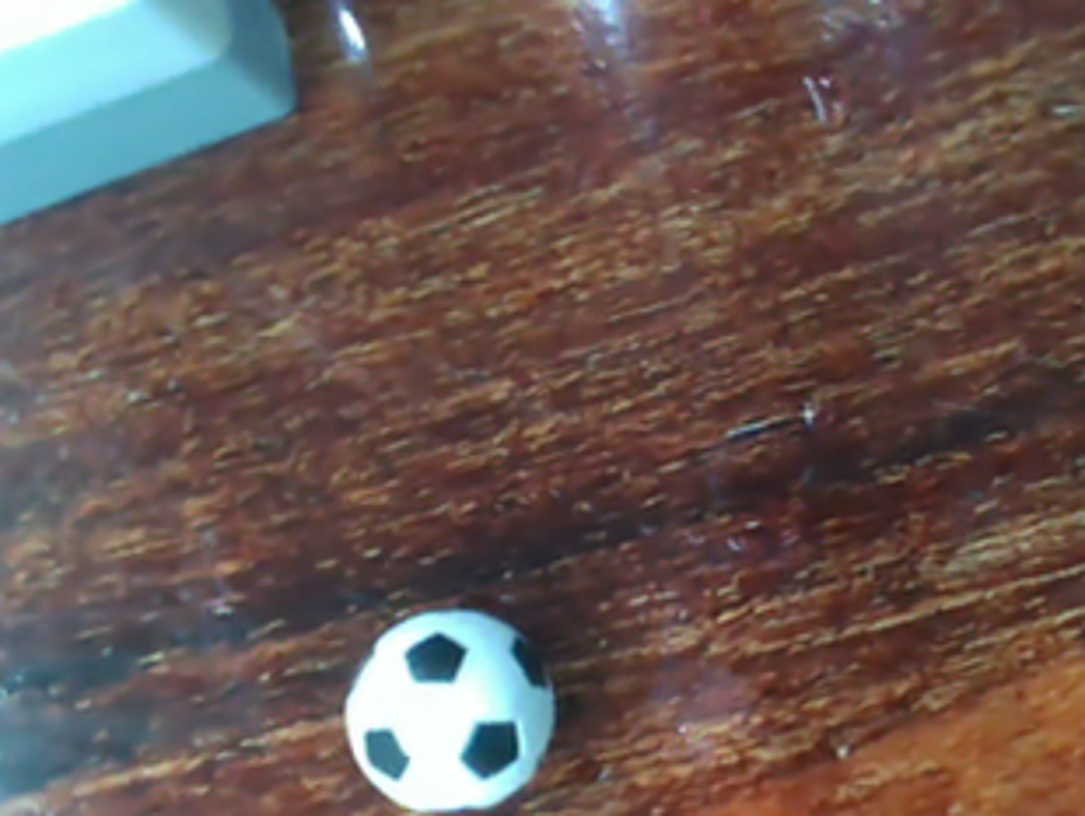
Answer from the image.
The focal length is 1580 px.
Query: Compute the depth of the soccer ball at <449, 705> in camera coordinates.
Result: 26.4cm
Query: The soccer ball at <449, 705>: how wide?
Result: 3.3cm
